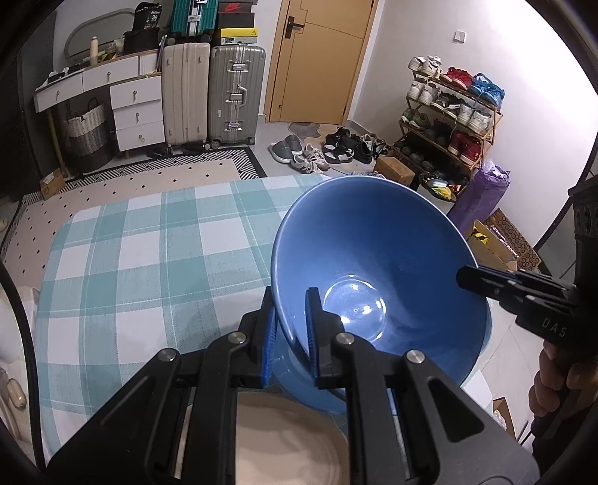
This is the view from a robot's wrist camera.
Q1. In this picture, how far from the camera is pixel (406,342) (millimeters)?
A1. It's 170 mm away.

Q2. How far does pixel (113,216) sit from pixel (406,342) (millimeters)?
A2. Somewhere around 637 mm.

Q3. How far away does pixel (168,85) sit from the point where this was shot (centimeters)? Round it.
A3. It's roughly 122 cm from the lens.

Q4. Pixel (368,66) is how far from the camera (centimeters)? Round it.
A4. 222 cm from the camera.

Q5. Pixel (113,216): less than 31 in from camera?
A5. yes

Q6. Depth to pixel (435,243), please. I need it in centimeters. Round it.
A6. Its depth is about 19 cm.

